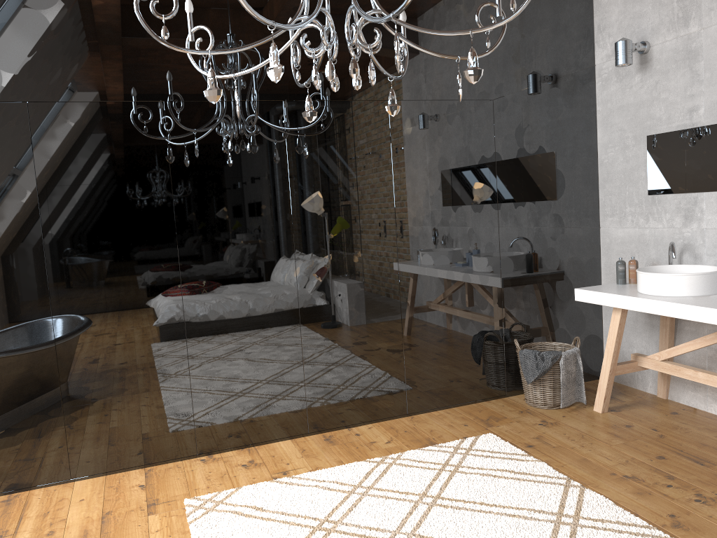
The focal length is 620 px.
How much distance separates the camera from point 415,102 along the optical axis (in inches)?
152

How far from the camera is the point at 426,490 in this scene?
2.94 meters

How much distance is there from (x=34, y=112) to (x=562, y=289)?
3435 mm

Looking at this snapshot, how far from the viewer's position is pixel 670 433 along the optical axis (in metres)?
3.44

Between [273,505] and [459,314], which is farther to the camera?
[459,314]

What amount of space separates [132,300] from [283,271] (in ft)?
2.78

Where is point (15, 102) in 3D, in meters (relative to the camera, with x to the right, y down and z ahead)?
(-1.72, -0.83, 3.12)

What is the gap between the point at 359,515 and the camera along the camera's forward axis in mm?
2738

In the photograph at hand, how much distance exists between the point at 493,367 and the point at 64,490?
2681 mm

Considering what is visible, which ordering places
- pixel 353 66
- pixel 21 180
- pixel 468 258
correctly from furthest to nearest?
pixel 468 258
pixel 21 180
pixel 353 66

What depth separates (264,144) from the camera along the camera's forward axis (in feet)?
11.7

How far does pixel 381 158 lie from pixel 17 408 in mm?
2439

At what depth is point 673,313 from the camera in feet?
10.5

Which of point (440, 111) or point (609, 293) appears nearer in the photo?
point (609, 293)

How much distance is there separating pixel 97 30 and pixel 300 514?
8.59ft

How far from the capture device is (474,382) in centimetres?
416

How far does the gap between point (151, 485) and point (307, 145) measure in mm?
2050

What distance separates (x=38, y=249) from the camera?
3198 mm

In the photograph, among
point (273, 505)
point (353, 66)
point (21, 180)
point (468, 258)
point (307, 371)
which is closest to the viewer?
point (353, 66)

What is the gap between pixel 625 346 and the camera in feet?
14.1

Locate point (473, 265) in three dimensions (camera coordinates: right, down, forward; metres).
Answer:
(0.76, -0.02, 4.10)

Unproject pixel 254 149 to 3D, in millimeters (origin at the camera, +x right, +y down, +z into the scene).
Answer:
(-594, -682, 3547)

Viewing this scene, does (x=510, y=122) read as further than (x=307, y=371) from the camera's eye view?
Yes
